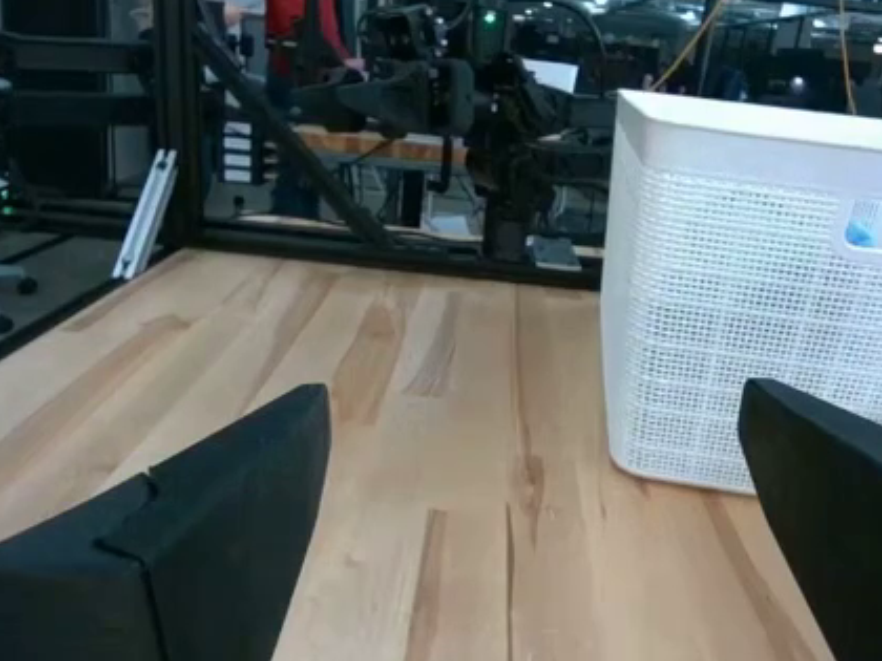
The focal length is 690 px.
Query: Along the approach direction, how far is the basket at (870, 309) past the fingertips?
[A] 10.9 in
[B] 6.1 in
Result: A
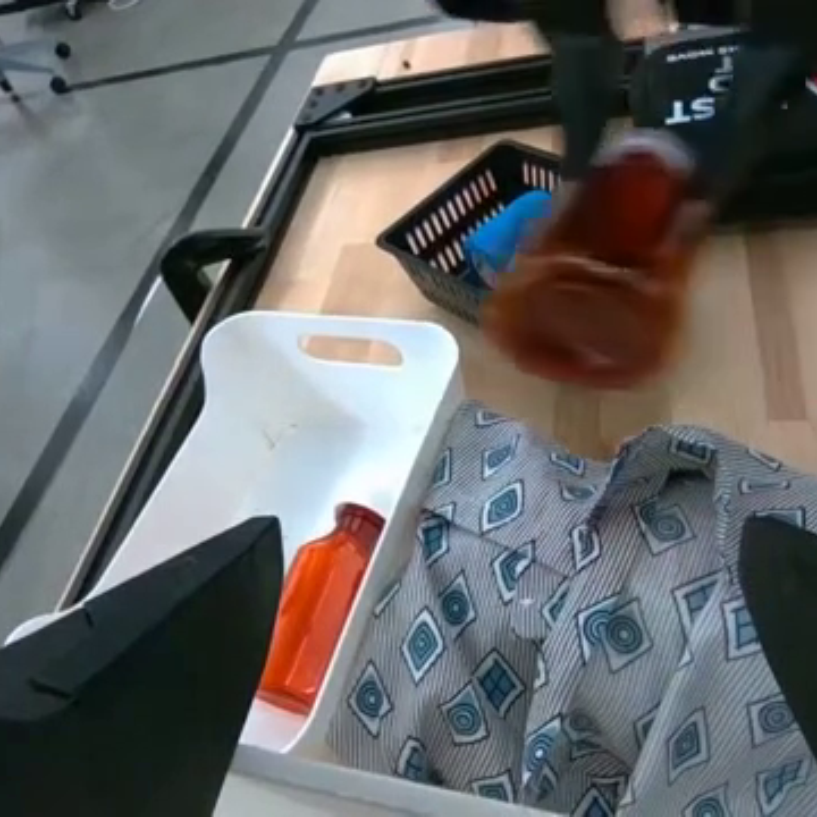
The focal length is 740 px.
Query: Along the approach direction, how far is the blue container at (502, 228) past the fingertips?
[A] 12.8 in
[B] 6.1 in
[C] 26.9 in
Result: A
